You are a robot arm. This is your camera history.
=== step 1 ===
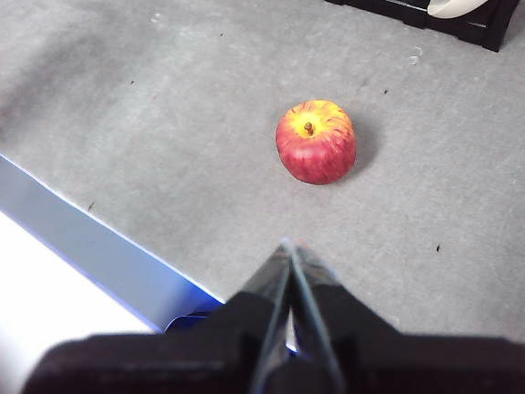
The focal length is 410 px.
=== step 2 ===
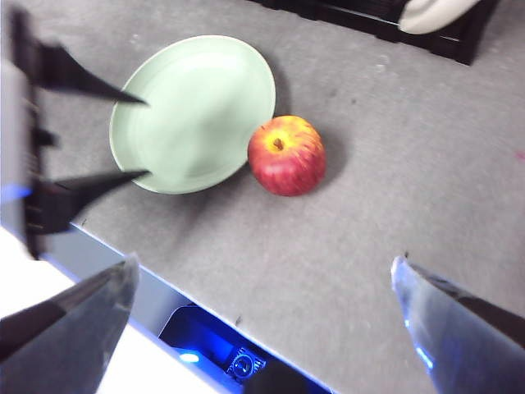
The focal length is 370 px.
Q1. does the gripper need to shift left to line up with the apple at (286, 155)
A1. Nope

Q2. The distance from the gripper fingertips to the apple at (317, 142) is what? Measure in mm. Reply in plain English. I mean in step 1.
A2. About 211 millimetres straight-line.

